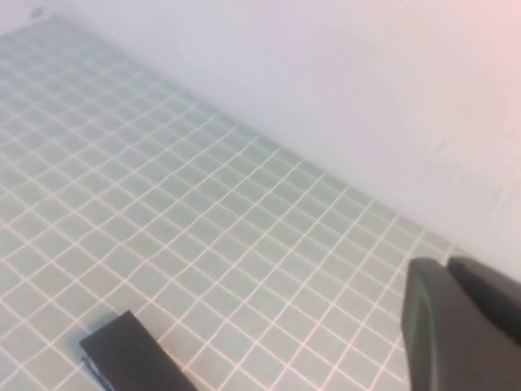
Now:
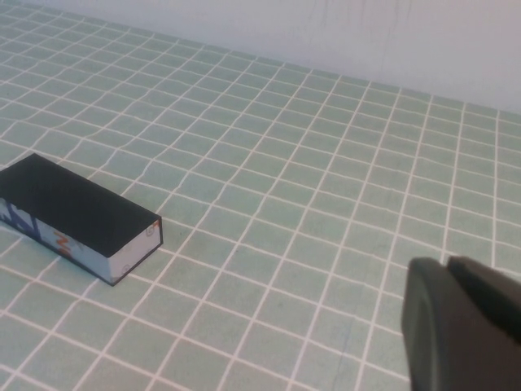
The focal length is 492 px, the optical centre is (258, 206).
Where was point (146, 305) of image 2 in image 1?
out of view
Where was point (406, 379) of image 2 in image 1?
on the gripper
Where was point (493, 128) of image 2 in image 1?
out of view
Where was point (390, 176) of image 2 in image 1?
hidden
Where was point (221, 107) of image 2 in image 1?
[310, 236]
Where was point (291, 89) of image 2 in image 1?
[383, 222]
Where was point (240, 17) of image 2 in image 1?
[350, 143]
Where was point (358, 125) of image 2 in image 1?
hidden
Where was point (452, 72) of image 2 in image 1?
out of view
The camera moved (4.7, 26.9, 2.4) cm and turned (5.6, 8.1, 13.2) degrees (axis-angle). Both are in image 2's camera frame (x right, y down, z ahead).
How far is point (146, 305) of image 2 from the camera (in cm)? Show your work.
Match in image 1: out of view, so can't triangulate
Estimated depth: about 46.0 cm
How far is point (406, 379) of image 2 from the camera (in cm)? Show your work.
Match in image 1: it moves with the camera, so can't triangulate
Estimated depth: about 5.3 cm
